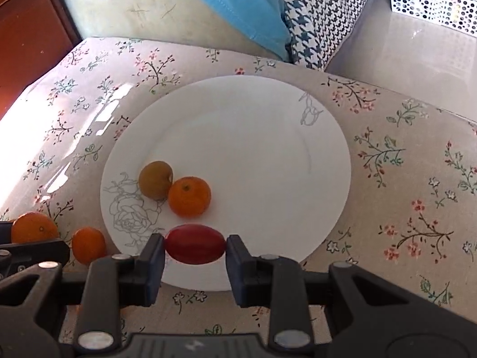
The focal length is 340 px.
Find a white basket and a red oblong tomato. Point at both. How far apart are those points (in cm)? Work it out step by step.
White basket: pixel (440, 4), depth ≈ 76.5 cm
Red oblong tomato: pixel (189, 243), depth ≈ 14.1 cm
Difference in the image plane ≈ 97.3 cm
Depth difference = 76.5 - 14.1 = 62.4 cm
Straight-line distance = √(difference in the image plane² + depth difference²) = √(97.3² + 62.4²) = 115.6 cm
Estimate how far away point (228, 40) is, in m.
0.35
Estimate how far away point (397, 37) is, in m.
0.87
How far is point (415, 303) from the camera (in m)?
0.06
